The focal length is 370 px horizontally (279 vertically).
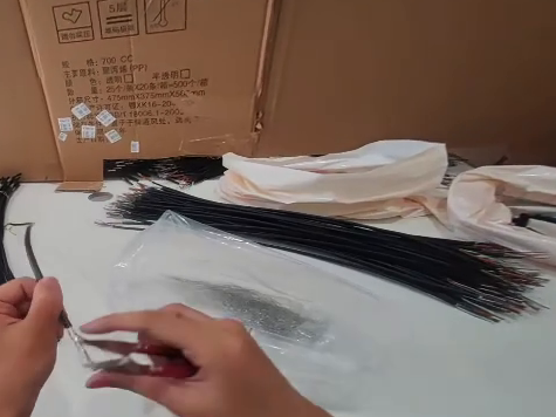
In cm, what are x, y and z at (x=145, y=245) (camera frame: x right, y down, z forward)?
(-13.2, 5.1, 38.8)

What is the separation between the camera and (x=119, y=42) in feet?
1.912

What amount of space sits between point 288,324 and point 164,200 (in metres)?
0.339

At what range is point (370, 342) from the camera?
0.390m

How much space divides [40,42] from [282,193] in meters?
0.509

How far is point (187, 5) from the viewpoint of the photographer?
1.883 ft

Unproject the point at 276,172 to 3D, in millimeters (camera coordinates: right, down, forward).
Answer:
(-4, -72, 634)

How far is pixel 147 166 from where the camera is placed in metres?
0.797

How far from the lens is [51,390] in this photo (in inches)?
10.64

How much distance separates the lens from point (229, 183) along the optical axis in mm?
691

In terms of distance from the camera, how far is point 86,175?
0.711 m

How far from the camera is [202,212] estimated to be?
0.608 meters

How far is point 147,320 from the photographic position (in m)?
0.176

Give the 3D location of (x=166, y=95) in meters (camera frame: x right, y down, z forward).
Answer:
(-0.178, -0.260, 0.647)
